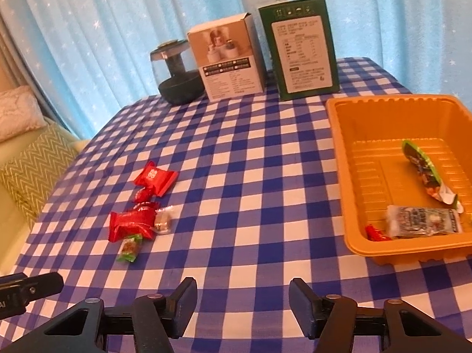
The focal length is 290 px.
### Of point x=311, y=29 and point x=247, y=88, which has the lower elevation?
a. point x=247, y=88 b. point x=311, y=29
a.

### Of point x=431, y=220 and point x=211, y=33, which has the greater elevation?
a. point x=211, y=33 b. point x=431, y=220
a.

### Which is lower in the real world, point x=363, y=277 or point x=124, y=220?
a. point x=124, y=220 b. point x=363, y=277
b.

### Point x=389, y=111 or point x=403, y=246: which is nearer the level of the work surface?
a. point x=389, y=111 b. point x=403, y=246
a.

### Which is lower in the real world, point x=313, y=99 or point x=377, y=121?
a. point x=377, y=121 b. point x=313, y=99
b.

